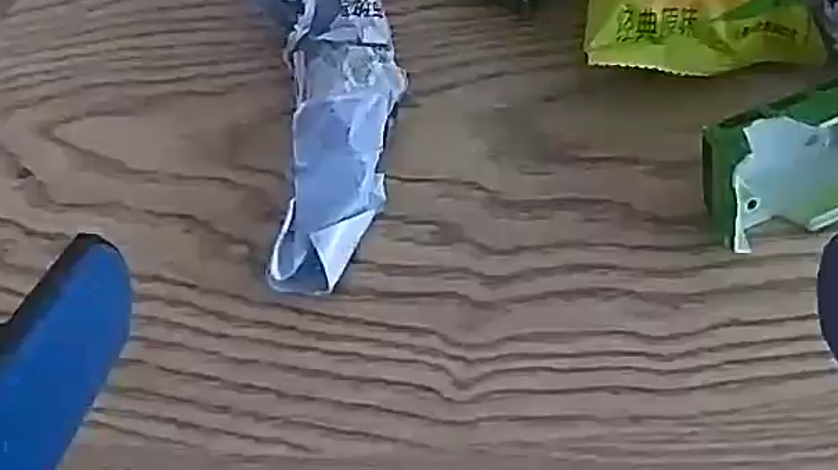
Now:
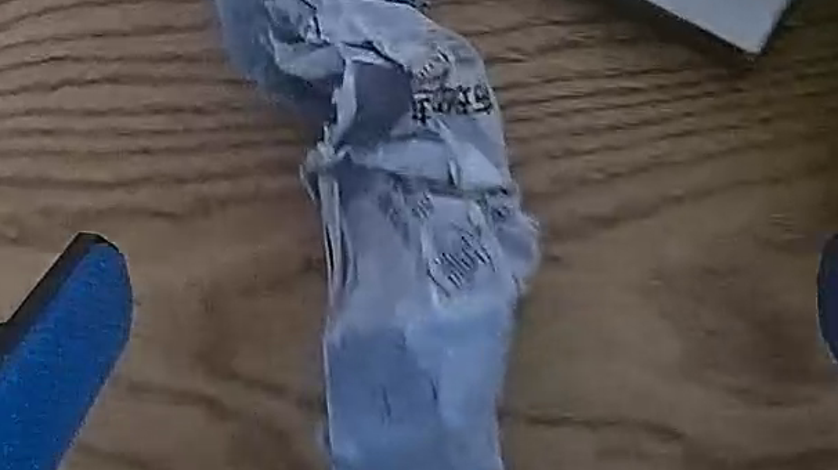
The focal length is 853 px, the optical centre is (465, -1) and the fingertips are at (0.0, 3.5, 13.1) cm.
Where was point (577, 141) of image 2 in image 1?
[434, 50]
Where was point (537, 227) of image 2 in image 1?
[404, 74]
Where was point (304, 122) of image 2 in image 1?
[287, 44]
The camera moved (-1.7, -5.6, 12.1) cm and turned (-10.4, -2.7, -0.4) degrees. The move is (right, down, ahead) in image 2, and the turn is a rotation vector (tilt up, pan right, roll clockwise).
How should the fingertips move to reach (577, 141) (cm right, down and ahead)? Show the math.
Same point in image 1: (434, 50)
Lens distortion: small
With the camera's turn undone = (434, 50) rotated by (10.4, 2.7, 0.4) degrees = (474, -105)
Shift in y = -105 − 141 = -246 px
Pixels from centre = -105 − (-1) = -104 px
Depth = (focal length × move down − pixels from centre × move ahead) / shift = (853 × (-5.6) − (-104) × 12.1) / (-246) = (-4776.8 − (-1258.4)) / (-246) = -3518.4 / (-246) = 14.3 cm
Right of the camera = (x − centre x) × depth / focal length = (577 − 465) × 14.3 / 853 = 1.9 cm
Down from the camera = (y − centre y) × depth / focal length = (141 − (-1)) × 14.3 / 853 = 2.4 cm
Offset = (right, down, depth) − fingertips = (1.9, 2.4, 14.3) − (0.0, 3.5, 13.1) = (1.9, -1.1, 1.2) cm
Is that point where the fingertips would close? maybe
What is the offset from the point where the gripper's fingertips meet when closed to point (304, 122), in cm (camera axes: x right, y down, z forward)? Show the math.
Same point in image 1: (287, 44)
Lens distortion: small
With the camera's turn undone = (287, 44) rotated by (10.4, 2.7, 0.4) degrees = (328, -112)
Shift in y = -112 − 122 = -234 px
Pixels from centre = -112 − (-1) = -111 px
Depth = (focal length × move down − pixels from centre × move ahead) / shift = (853 × (-5.6) − (-111) × 12.1) / (-234) = (-4776.8 − (-1343.1)) / (-234) = -3433.7 / (-234) = 14.7 cm
Right of the camera = (x − centre x) × depth / focal length = (304 − 465) × 14.7 / 853 = -2.8 cm
Down from the camera = (y − centre y) × depth / focal length = (122 − (-1)) × 14.7 / 853 = 2.1 cm
Offset = (right, down, depth) − fingertips = (-2.8, 2.1, 14.7) − (0.0, 3.5, 13.1) = (-2.8, -1.4, 1.6) cm
Is that point where the fingertips would close? no
